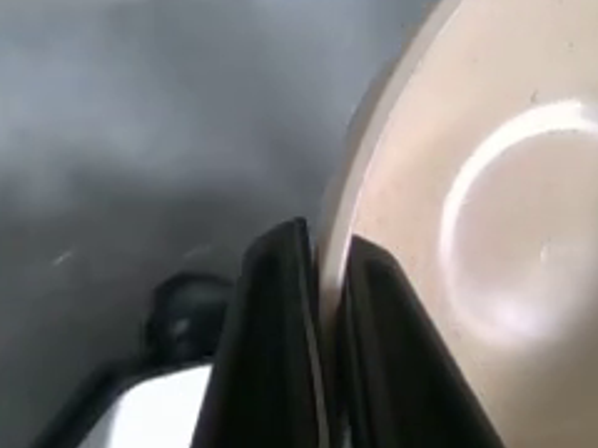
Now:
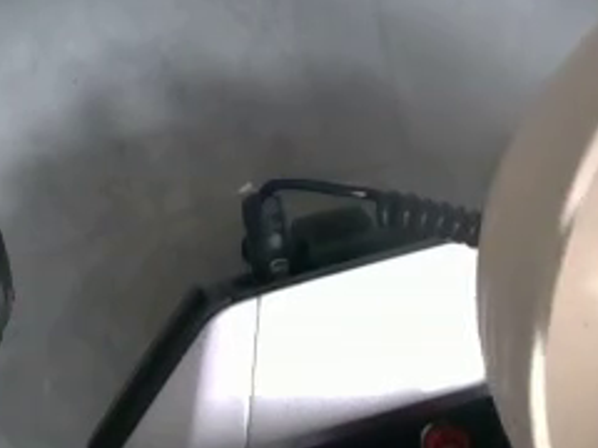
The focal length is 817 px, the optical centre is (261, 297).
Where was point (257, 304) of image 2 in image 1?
[164, 382]
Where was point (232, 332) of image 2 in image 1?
[140, 407]
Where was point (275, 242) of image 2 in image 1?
[181, 327]
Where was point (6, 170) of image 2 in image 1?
out of view
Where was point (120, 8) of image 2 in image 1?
[33, 100]
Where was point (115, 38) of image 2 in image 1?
[26, 126]
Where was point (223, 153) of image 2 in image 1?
[116, 240]
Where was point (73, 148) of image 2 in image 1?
out of view
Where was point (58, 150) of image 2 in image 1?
out of view
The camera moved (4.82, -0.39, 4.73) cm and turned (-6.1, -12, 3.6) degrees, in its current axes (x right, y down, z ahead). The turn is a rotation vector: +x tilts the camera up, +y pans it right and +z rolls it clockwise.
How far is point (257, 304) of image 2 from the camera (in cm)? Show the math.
Same point in image 1: (164, 382)
Lens distortion: small
Corrected for the turn = (164, 382) rotated by (6.1, 12, -3.6) degrees = (339, 295)
Shift in x = 339 - 257 = 82 px
Pixels from centre = 339 - 261 = 78 px
Depth = (focal length · move right - pixels from centre · move ahead) / shift = (817 · 4.82 - 78 · 4.73) / 82 = (3937.94 - 368.94) / 82 = 3569 / 82 = 43.5 cm
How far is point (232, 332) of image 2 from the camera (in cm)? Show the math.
Same point in image 1: (140, 407)
Lens distortion: small
Corrected for the turn = (140, 407) rotated by (6.1, 12, -3.6) degrees = (317, 320)
Shift in x = 317 - 232 = 85 px
Pixels from centre = 317 - 261 = 56 px
Depth = (focal length · move right - pixels from centre · move ahead) / shift = (817 · 4.82 - 56 · 4.73) / 85 = (3937.94 - 264.88) / 85 = 3673.06 / 85 = 43.2 cm
